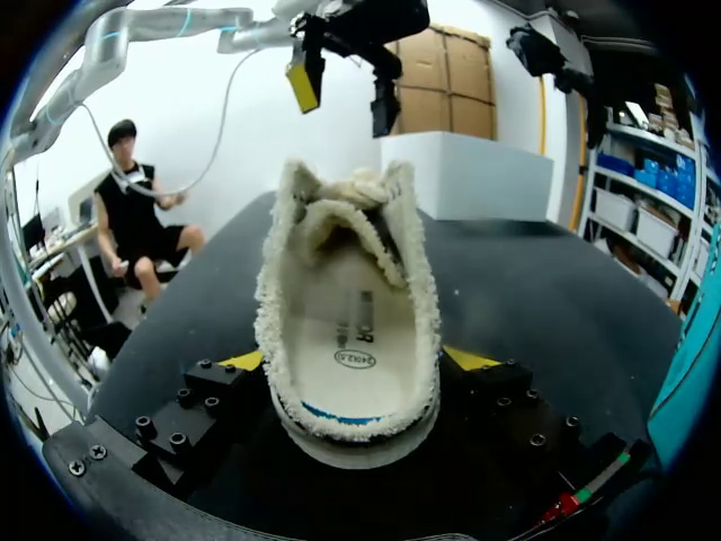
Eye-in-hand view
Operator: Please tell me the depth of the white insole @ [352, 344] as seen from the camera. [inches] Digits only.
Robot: 3.9
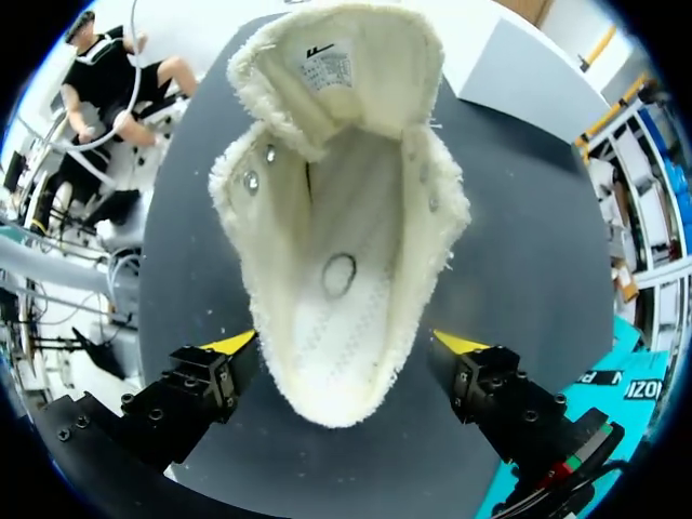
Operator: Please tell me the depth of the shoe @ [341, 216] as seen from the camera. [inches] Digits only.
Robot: 6.5
